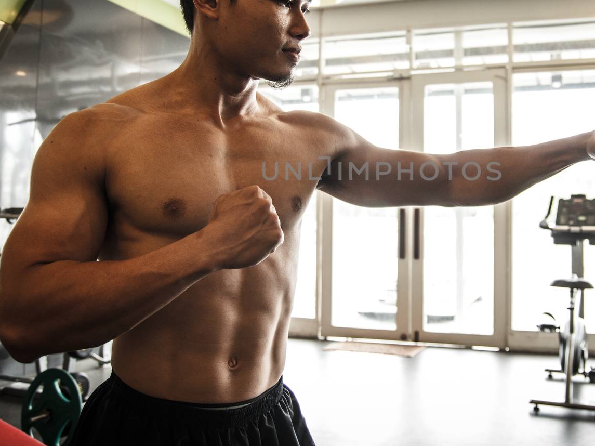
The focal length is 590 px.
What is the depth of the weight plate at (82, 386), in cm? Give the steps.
Edges: (73, 372), (85, 400)
Physical size ≈ 19.5 cm
Size in the image = sqrt((85 - 73)^2 + (400 - 372)^2) = 30 px
Distance from the camera = focal length * physical size / size in the image = 590 * 19.5 / 30 = 383.5 cm
